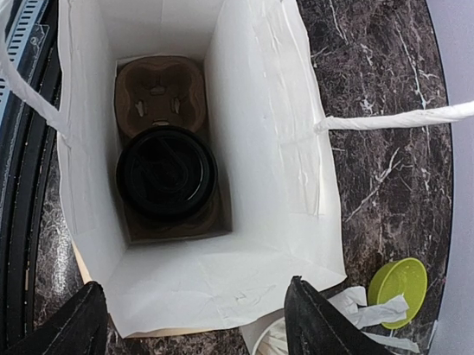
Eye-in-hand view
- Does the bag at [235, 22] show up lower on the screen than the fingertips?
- no
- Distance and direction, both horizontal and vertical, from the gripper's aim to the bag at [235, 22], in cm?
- 3.1 cm right / 8.2 cm up
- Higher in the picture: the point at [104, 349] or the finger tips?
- the finger tips
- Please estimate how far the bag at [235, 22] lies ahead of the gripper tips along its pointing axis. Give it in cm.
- 18.6 cm
